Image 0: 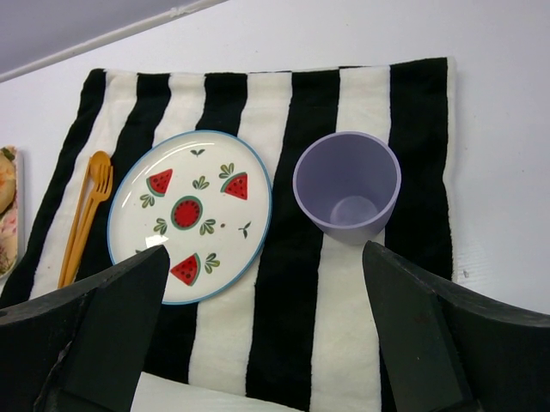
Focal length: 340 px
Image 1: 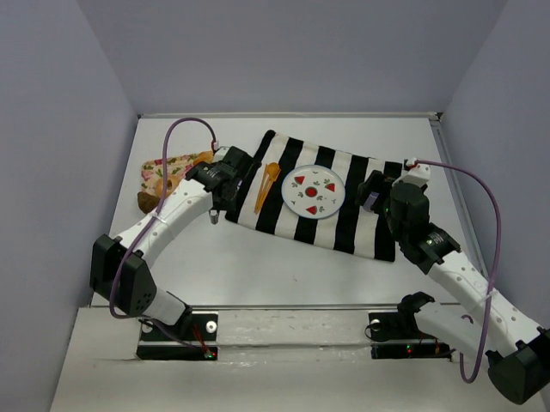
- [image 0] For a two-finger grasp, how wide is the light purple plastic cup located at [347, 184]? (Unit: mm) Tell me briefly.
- The light purple plastic cup located at [347, 184]: about 79 mm.
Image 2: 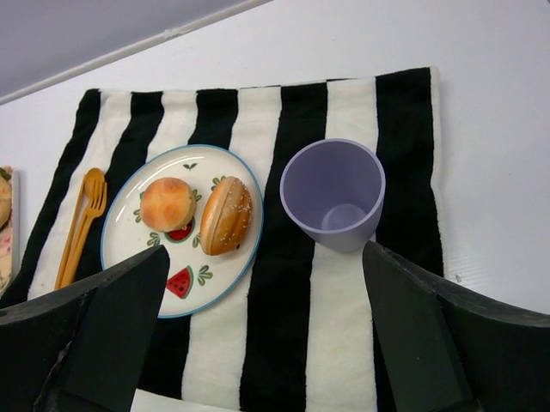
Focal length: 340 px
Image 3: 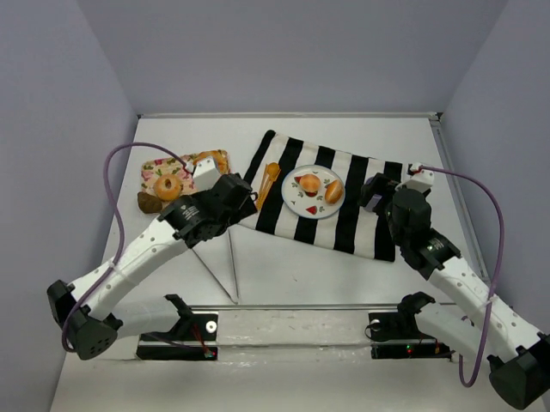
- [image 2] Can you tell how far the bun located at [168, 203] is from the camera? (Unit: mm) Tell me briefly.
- 366 mm, roughly.
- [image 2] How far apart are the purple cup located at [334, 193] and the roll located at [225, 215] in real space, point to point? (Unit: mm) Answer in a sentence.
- That's roughly 107 mm.
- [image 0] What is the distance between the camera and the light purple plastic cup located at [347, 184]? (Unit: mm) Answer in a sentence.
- The light purple plastic cup located at [347, 184] sits about 326 mm away.
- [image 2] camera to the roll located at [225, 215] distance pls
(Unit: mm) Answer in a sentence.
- I'd say 326 mm.
